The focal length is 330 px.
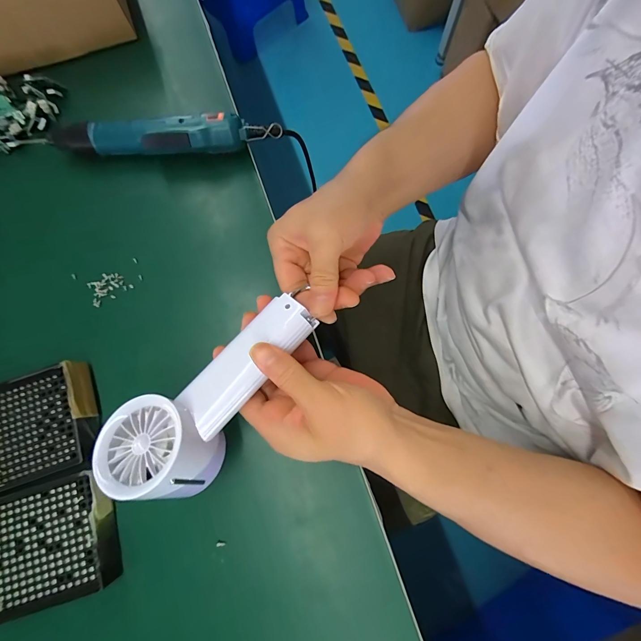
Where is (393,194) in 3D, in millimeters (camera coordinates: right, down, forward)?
(67, -115, 301)

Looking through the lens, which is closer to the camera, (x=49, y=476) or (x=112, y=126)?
(x=49, y=476)

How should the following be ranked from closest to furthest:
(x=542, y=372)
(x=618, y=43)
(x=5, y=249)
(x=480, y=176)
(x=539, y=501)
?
(x=618, y=43) → (x=539, y=501) → (x=542, y=372) → (x=480, y=176) → (x=5, y=249)

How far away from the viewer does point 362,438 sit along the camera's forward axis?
0.220m

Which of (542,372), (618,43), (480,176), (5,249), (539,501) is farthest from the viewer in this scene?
(5,249)

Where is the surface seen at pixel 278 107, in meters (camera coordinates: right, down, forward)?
(-0.201, -1.015, 1.561)

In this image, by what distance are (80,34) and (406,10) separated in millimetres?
1410

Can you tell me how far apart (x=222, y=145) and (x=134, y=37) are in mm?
223

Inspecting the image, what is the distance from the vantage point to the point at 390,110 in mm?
1309

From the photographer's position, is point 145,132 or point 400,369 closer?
point 145,132

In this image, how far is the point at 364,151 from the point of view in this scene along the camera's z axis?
0.287 meters

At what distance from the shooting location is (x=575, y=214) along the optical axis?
0.768 feet

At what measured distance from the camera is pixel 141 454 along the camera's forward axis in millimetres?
210

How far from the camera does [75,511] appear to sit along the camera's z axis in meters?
0.268

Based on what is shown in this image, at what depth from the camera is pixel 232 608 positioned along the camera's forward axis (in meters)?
0.335

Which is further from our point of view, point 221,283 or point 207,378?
point 221,283

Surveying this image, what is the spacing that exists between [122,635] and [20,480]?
297 mm

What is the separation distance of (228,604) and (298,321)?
0.317 m

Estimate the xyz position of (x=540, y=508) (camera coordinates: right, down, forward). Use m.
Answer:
(0.166, 0.142, 0.247)

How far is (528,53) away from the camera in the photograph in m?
0.258

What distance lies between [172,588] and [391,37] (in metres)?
1.895

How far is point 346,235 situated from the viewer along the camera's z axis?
0.250 metres

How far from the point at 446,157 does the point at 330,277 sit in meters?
0.185
